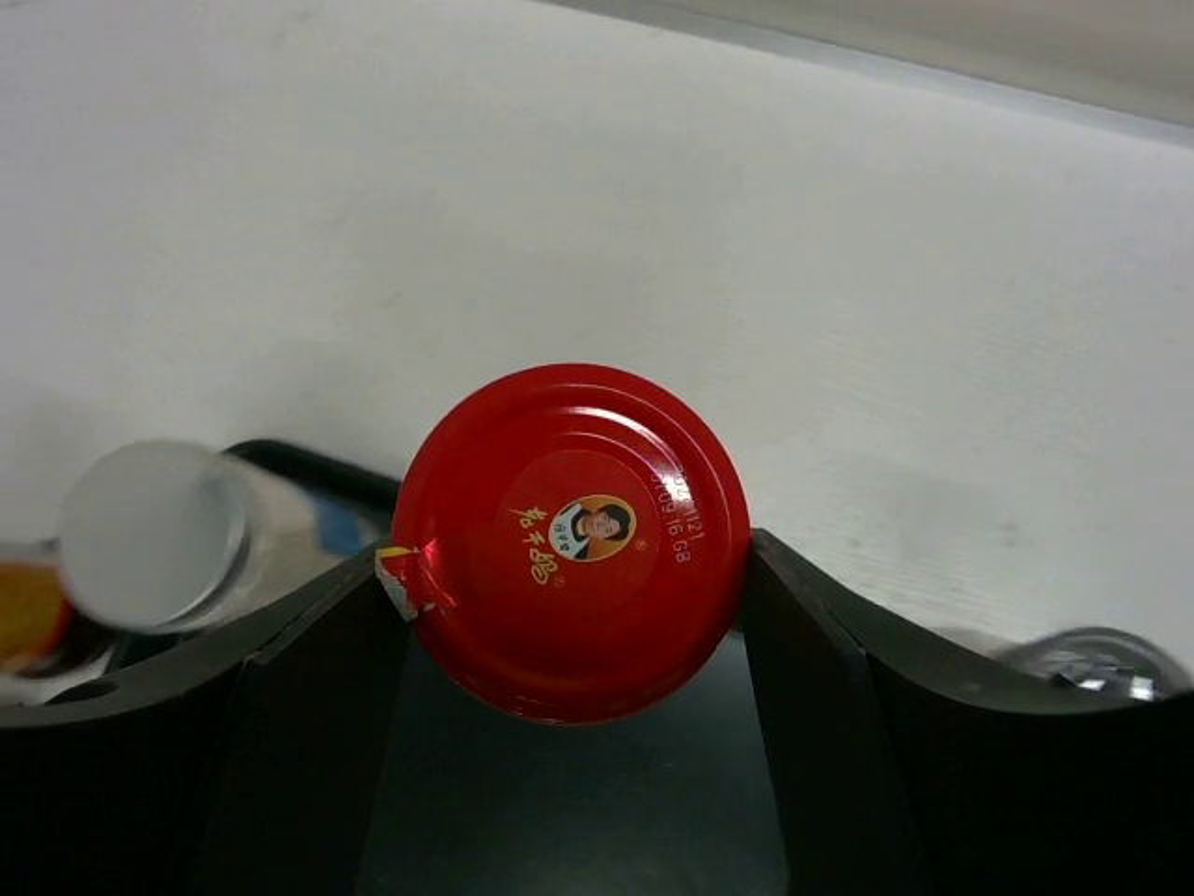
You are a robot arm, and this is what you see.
> Checking: how far is the white-lidded jar at (180, 536) from my camera right now? Tell me briefly.
Roughly 223 mm from the viewpoint.
> What distance is the red-lidded jar at (573, 523) from the camera at? Tell me briefly.
134 mm or so.
> narrower than 29 mm, the red-lidded jar at (573, 523)?
No.
